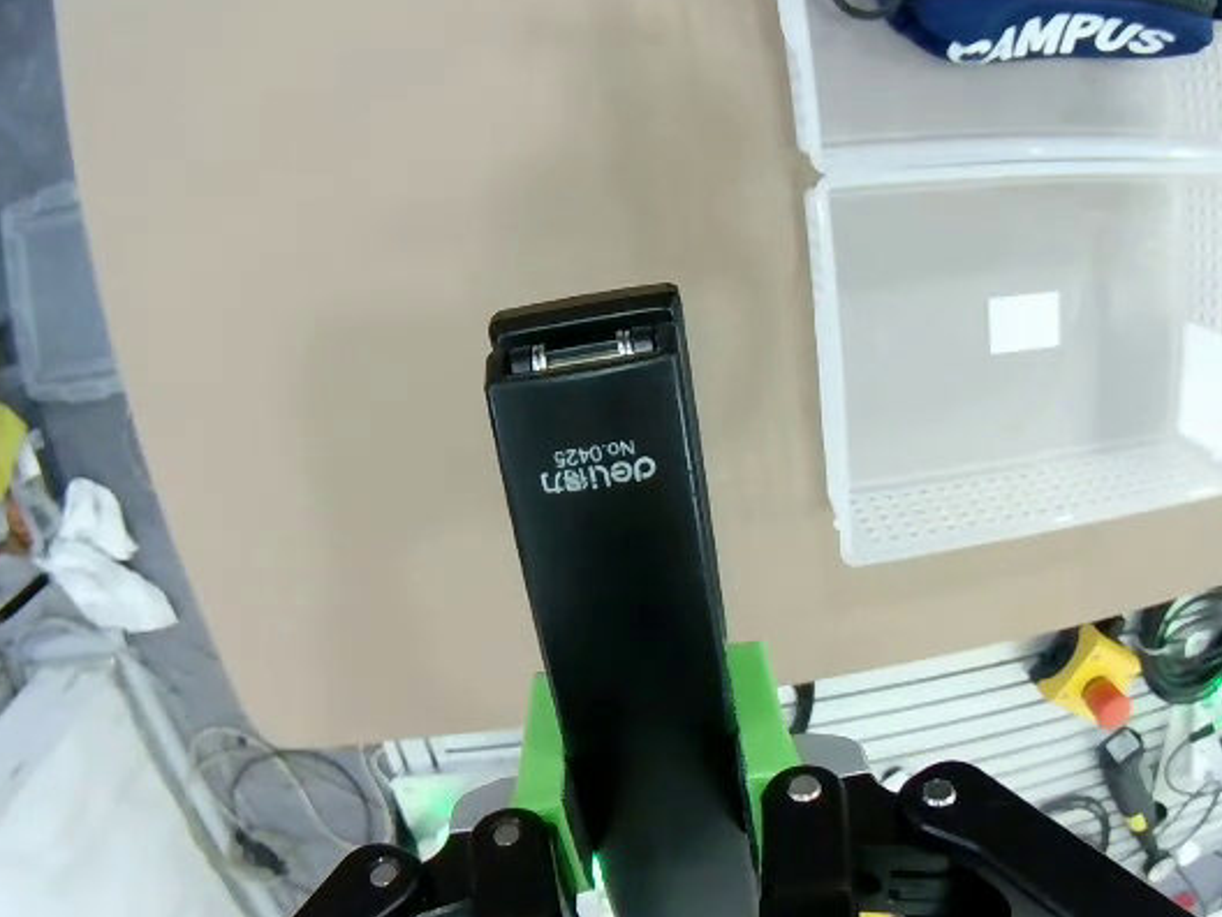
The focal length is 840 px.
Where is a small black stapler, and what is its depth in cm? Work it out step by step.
Position in the image: (612, 598)
Endpoints: (538, 632), (724, 607)
Apparent span = sqrt((724 - 538)^2 + (632 - 607)^2) = 188 px
Physical span: about 2.7 cm
Distance = focal length * physical span / apparent span = 840 * 2.7 / 188 = 12.1 cm
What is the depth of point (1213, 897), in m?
0.89
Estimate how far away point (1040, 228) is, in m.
0.46
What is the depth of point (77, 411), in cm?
133.1
